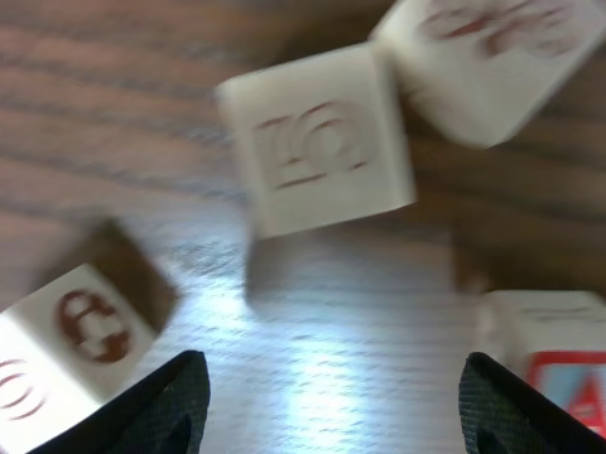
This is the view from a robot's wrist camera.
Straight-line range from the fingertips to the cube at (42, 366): 2.4in.
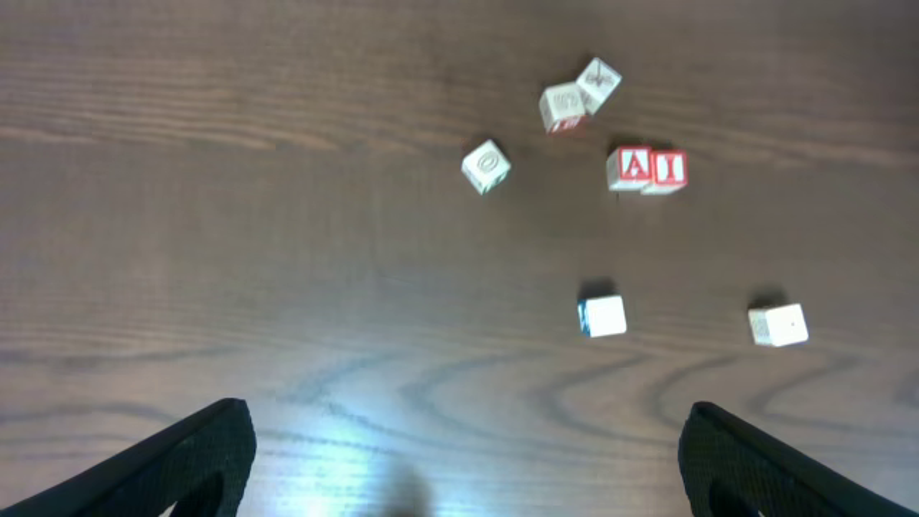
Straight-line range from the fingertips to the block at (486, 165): 12.7in.
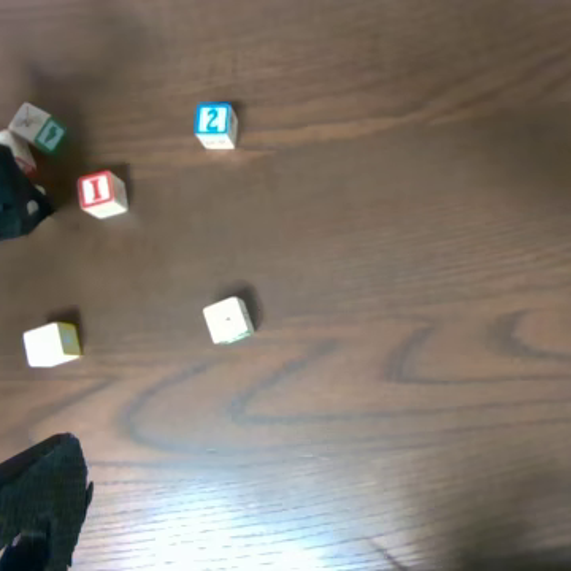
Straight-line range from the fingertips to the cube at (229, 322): 13.3in.
